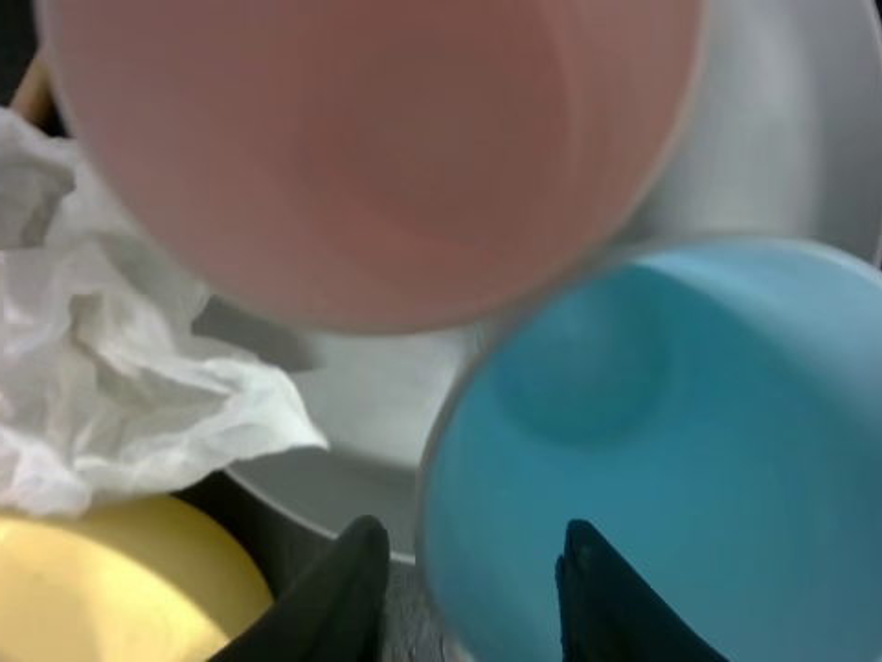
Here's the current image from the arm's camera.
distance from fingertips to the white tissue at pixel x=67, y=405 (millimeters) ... 83
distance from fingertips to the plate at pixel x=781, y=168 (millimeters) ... 123
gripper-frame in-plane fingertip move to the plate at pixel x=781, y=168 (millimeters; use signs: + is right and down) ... (79, -46)
